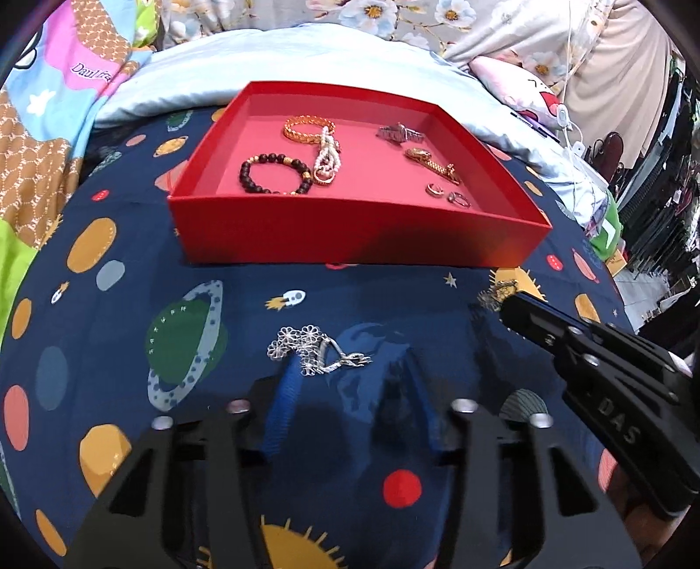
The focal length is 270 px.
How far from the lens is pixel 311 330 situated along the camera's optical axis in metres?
0.136

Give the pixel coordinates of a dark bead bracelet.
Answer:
(274,175)

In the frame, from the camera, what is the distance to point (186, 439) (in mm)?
60

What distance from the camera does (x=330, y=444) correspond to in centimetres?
10.6

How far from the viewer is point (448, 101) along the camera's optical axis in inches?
15.05

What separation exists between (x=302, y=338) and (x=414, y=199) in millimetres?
152

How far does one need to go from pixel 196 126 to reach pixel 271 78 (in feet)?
0.411

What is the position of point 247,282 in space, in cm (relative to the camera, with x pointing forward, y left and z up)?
(14.2, 5.7, 0.1)

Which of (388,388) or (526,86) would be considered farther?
(526,86)

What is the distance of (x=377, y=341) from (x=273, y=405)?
74mm

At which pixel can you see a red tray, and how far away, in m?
(350, 232), 0.139 m

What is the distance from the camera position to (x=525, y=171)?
353mm

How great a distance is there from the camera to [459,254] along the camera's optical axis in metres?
0.168

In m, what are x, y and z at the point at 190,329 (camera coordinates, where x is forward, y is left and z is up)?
(0.121, 0.083, -0.023)

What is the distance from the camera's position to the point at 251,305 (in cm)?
13.6

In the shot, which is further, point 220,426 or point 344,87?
point 344,87

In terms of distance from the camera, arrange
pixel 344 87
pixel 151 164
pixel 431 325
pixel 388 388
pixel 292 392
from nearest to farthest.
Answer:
pixel 292 392
pixel 388 388
pixel 431 325
pixel 151 164
pixel 344 87

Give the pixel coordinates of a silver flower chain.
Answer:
[313, 348]

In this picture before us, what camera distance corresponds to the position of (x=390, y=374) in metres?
0.131

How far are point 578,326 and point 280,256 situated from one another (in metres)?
0.162

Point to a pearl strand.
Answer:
(326, 160)

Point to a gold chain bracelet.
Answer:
(306,127)
